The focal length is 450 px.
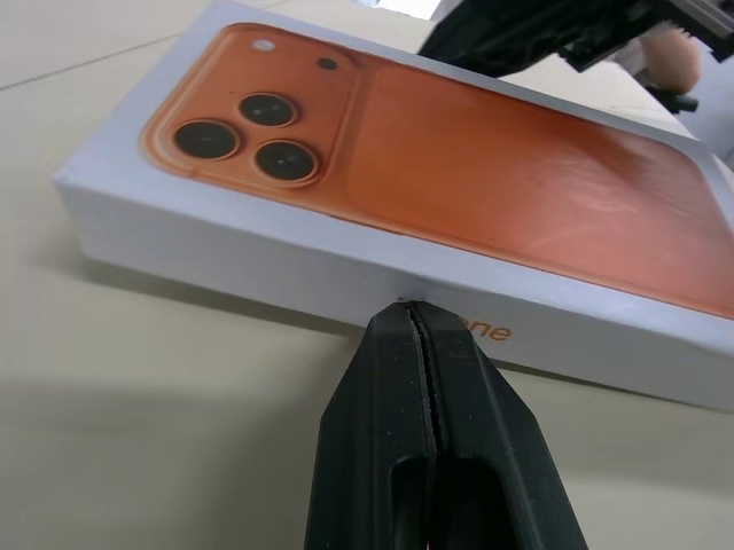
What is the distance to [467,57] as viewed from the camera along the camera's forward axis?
0.16m

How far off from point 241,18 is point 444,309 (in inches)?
4.58

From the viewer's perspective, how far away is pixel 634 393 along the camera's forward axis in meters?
0.12

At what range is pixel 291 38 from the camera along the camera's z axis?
0.459 ft

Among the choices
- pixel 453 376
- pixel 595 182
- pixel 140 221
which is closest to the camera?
pixel 453 376

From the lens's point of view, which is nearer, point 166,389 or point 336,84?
point 166,389

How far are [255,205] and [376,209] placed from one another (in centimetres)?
2.6

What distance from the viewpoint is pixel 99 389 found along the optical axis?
94 mm

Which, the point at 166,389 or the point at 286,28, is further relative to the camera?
the point at 286,28

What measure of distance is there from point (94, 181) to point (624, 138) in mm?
152

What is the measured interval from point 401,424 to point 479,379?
0.01m

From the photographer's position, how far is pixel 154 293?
0.383ft

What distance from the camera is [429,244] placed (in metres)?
0.10

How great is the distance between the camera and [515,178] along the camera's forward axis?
118 mm

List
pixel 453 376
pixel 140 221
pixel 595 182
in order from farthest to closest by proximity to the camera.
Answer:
pixel 595 182 > pixel 140 221 > pixel 453 376

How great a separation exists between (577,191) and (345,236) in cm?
6.9

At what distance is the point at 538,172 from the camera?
122 mm

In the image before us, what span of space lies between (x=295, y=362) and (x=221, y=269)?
28mm

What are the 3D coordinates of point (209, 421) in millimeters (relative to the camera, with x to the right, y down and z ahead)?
(-33, 30, 93)

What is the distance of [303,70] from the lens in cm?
13.0

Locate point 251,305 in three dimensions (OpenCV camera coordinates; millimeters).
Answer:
(-31, 7, 119)

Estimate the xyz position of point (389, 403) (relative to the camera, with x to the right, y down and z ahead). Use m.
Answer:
(0.003, 0.017, 0.062)
